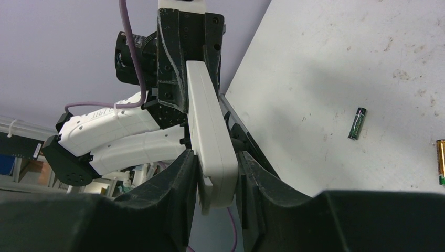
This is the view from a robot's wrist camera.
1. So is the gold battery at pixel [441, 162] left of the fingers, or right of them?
Right.
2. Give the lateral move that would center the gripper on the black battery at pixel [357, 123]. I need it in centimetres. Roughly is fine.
Right: 18 centimetres.
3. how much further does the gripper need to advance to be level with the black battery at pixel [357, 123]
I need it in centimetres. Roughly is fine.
11 centimetres.
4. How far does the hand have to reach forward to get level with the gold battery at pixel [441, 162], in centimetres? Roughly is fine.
3 centimetres.
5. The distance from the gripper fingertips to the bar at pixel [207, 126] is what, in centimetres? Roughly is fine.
2 centimetres.
